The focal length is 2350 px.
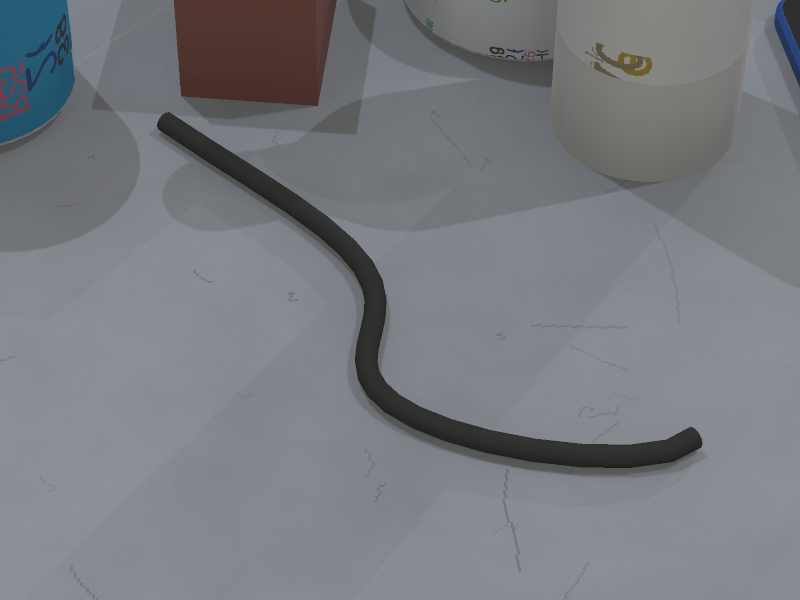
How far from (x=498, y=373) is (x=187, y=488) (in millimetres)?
97

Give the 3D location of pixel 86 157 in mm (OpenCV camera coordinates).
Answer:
(-99, -45, 741)

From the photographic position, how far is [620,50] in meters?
0.701

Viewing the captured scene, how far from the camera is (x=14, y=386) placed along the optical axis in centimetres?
67.4

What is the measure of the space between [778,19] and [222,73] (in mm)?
186

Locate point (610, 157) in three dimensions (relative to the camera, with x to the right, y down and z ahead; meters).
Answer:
(0.066, -0.044, 0.732)

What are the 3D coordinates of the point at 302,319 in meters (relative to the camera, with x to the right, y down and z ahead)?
(-0.029, 0.006, 0.694)

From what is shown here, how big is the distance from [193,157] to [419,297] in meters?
0.093

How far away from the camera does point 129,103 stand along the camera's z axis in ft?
2.491

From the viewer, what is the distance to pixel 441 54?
777mm

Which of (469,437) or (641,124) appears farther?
(641,124)

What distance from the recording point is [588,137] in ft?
2.402

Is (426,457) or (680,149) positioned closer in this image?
(426,457)

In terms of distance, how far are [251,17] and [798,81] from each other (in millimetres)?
180

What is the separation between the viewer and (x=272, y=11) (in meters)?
0.732

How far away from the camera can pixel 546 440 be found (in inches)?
25.76

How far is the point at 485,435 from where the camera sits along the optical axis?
65.5cm

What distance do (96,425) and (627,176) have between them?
7.38 inches

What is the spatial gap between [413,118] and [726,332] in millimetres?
131

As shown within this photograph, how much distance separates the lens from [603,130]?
2.382ft

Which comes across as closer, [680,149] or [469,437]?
[469,437]
